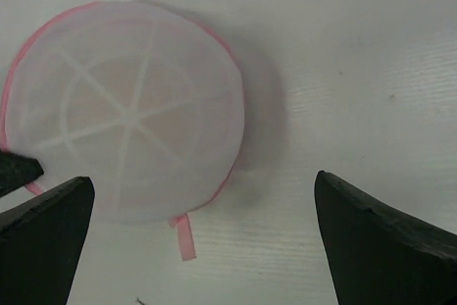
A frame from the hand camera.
- How far does the bra sit to either side of the jaws?
- left: 6.4 cm
